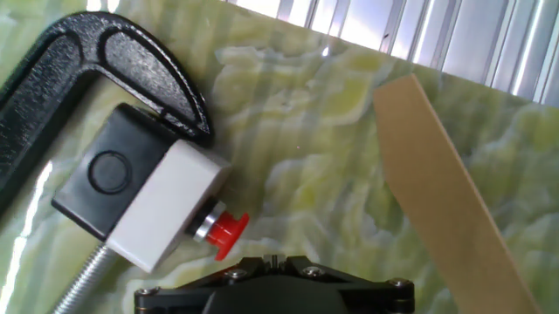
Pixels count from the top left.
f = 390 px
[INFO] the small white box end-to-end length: 2.9 inches
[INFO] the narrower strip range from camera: 9.1 inches
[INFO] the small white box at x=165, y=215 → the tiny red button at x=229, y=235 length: 1.7 inches
